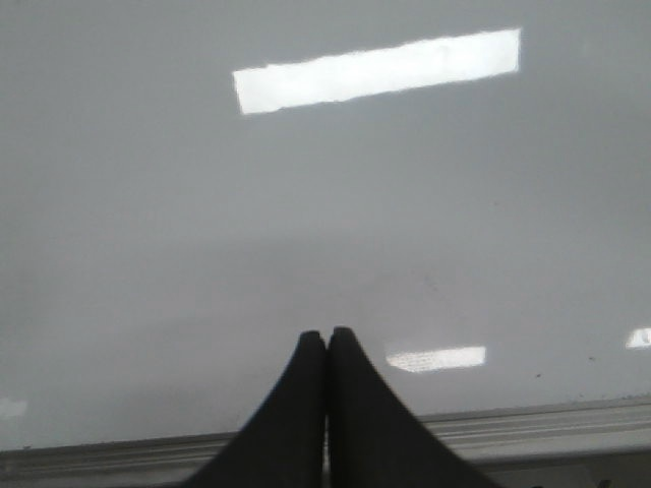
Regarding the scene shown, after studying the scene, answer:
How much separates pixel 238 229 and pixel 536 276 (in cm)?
13.1

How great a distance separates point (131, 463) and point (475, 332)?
0.153 m

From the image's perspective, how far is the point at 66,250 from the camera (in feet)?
0.739

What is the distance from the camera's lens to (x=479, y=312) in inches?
8.38

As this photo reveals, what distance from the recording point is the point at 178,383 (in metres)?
0.217

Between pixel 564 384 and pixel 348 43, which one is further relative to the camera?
pixel 348 43

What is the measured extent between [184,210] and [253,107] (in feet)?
0.187

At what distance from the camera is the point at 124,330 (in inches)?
8.66

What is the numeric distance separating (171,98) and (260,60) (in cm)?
4.5

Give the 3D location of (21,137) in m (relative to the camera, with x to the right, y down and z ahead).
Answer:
(-0.143, -0.044, 0.233)

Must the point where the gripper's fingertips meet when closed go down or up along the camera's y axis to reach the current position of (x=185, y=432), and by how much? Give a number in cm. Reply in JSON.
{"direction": "down", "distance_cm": 5.2}

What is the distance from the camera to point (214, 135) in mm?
229

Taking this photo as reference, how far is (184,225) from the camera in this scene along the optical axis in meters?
0.224

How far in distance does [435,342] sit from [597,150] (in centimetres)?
10.9

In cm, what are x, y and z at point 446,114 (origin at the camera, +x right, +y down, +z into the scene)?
(5.2, -5.3, 22.3)

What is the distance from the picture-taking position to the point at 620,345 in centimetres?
20.7

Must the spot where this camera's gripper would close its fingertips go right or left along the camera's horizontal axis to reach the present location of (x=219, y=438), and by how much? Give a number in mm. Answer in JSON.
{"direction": "left", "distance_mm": 47}

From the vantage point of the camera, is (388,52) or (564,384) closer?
(564,384)

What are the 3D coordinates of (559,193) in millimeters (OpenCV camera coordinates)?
(100, -17, 217)

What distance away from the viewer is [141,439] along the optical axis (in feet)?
0.691

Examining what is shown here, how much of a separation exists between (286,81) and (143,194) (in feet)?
0.272

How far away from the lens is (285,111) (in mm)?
228

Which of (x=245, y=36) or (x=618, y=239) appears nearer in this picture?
(x=618, y=239)

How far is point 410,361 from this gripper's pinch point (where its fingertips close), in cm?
10.3

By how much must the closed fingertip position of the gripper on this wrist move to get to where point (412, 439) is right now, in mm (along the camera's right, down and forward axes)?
(11, -2, -46)
